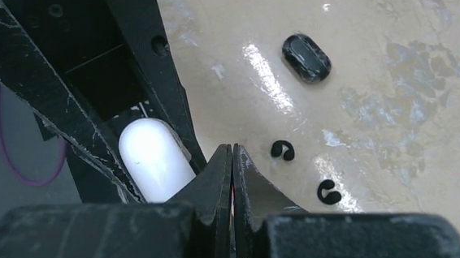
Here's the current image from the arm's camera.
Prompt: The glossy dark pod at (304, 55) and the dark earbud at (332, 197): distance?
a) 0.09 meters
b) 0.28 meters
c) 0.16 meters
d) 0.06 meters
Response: c

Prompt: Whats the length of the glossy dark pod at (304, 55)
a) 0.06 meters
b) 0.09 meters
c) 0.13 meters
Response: a

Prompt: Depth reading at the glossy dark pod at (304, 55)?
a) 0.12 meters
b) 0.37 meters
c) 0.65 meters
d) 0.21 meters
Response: b

